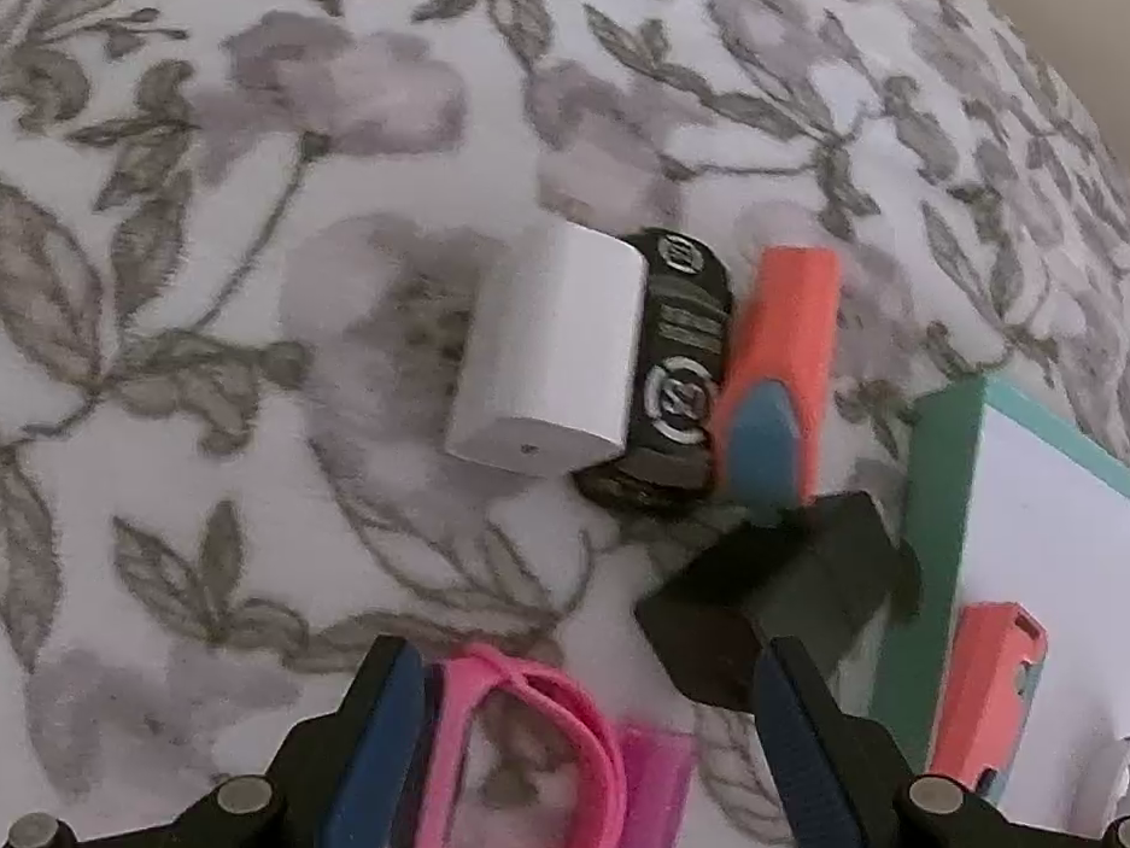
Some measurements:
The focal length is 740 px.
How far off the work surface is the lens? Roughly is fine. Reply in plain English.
The lens's height over the work surface is 16 centimeters.
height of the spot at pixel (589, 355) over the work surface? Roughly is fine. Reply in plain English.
The spot at pixel (589, 355) is 4 centimeters above the work surface.
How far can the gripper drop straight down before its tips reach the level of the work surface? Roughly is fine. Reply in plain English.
To bring its tips level with the work surface, the hand must descend 4 centimeters.
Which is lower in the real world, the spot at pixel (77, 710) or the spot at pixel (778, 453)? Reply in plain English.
Of the spot at pixel (77, 710) and the spot at pixel (778, 453), the spot at pixel (77, 710) is lower.
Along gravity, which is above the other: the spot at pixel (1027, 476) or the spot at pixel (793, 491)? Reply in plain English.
The one that's higher is the spot at pixel (793, 491).
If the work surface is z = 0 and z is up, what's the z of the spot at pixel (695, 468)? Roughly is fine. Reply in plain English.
The spot at pixel (695, 468) is 2 centimeters above the work surface.
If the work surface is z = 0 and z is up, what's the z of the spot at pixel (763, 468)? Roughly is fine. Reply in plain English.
The spot at pixel (763, 468) is 3 centimeters above the work surface.
